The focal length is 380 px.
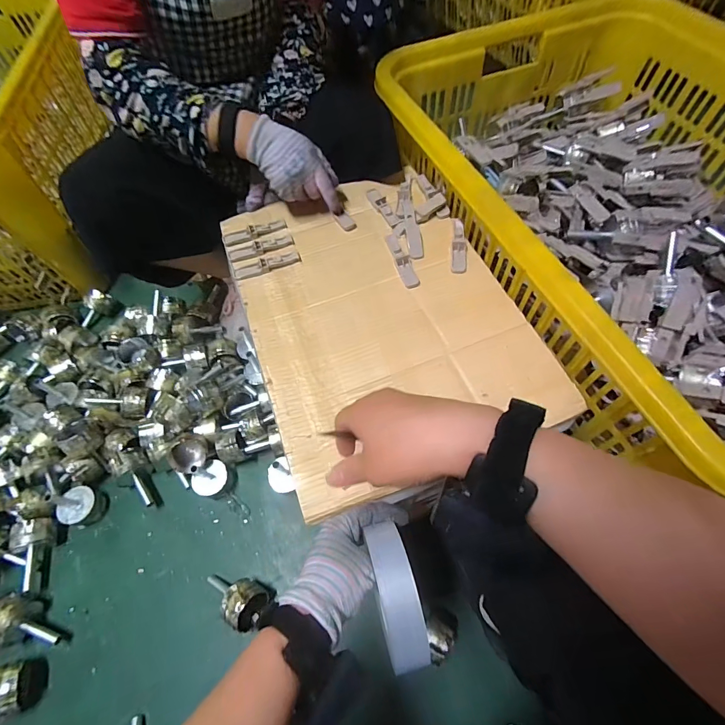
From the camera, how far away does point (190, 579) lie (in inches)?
26.18

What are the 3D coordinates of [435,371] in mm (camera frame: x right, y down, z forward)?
(92, 12, 484)

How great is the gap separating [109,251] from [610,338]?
76.9 cm

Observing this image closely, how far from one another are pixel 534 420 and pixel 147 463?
0.73 meters

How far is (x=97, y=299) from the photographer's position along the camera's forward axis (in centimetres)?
90.5

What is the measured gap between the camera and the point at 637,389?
34.5 cm

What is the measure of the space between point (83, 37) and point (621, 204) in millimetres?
838

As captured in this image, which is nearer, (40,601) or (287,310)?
(287,310)

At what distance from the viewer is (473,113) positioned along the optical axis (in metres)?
0.83

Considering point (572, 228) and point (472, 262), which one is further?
point (572, 228)

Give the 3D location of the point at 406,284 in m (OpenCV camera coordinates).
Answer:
(0.064, -0.113, 0.555)

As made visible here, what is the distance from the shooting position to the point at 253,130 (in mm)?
545

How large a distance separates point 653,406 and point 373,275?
37.4 cm

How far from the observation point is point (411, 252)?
58.1cm

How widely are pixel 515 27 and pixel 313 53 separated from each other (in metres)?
0.39

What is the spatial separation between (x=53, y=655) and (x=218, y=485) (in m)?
0.34

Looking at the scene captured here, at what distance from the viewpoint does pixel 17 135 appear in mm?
709

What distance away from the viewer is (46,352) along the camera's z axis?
2.771 ft

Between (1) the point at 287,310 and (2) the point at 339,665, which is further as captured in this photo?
(1) the point at 287,310

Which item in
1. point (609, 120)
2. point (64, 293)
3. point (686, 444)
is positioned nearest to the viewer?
point (686, 444)

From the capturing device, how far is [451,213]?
61.4 cm

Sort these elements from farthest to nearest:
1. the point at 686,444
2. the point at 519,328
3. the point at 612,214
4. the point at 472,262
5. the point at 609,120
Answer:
the point at 609,120, the point at 612,214, the point at 472,262, the point at 519,328, the point at 686,444

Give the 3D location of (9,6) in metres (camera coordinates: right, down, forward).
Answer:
(-0.995, -1.003, 1.081)
